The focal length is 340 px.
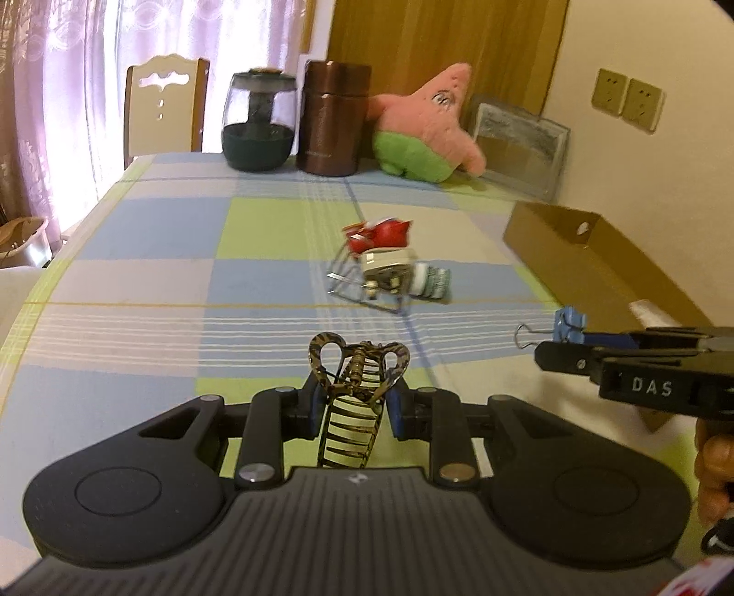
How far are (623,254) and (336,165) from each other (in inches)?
19.63

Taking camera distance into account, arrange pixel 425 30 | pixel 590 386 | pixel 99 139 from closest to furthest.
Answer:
1. pixel 590 386
2. pixel 425 30
3. pixel 99 139

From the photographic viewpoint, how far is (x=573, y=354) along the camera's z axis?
0.158m

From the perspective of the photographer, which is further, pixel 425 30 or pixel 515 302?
pixel 425 30

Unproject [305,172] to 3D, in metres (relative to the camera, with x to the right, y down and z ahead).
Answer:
(-0.086, -0.198, 0.543)

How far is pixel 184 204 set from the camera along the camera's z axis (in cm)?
40.7

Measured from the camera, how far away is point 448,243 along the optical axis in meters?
0.426

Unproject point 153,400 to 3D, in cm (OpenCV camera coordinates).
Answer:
(-14.0, 7.5, 19.7)

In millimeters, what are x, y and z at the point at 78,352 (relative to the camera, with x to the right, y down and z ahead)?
(-225, 50, 206)

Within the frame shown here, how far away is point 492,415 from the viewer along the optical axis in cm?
8.9

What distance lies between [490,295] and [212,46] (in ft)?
4.589

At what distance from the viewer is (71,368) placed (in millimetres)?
193

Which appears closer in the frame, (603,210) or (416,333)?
(416,333)

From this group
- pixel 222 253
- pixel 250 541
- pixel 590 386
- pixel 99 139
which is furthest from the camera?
pixel 99 139

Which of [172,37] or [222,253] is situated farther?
[172,37]

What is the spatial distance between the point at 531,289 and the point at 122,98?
1528 mm

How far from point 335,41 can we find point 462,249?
16.68 inches

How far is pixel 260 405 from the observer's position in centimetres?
9.1

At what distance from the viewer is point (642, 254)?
1.290 feet

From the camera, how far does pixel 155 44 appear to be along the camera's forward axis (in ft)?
3.012

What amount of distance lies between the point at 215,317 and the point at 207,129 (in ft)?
3.628

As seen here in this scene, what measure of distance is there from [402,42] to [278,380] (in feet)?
1.962

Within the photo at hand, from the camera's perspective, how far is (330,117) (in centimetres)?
48.4
